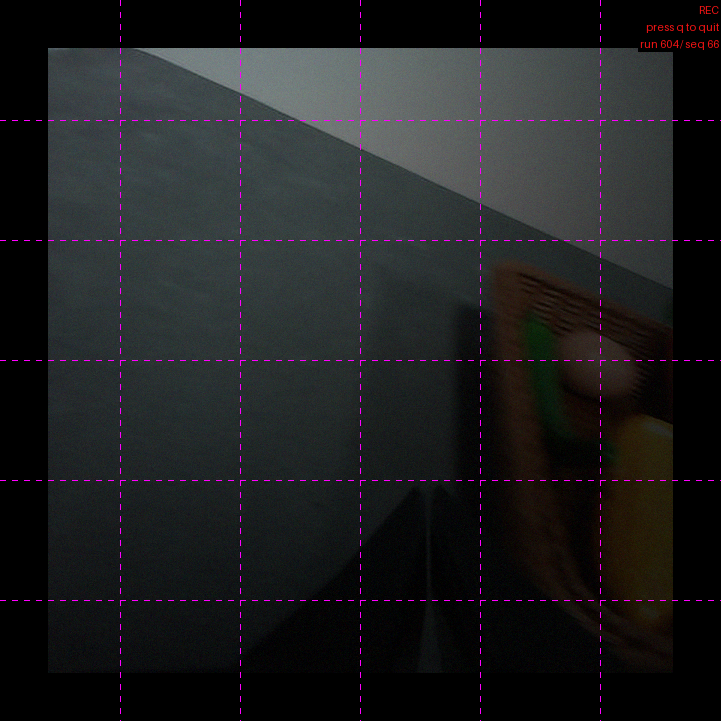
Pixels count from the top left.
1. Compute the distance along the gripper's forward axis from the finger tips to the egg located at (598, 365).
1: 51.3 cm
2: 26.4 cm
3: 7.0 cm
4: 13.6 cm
2
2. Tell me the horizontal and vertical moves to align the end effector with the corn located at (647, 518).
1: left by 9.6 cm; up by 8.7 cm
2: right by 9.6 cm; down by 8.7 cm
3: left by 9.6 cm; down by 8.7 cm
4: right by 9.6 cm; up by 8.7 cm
2
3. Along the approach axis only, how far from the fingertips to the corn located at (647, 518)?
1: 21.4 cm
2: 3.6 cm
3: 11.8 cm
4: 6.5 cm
3
